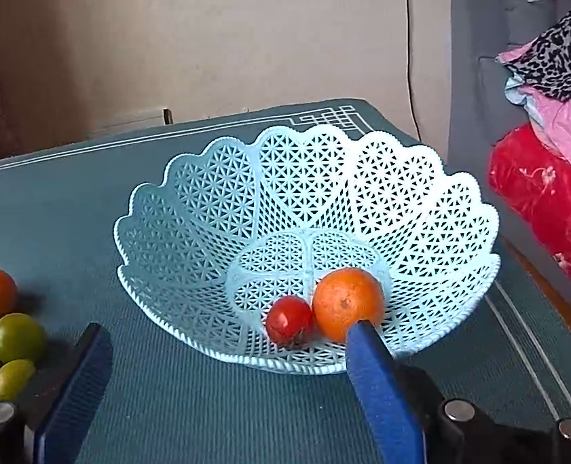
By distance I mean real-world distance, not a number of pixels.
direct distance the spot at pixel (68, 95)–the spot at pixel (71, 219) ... 117 cm
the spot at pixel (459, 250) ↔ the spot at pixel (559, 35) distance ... 145 cm
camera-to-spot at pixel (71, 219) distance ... 35 cm
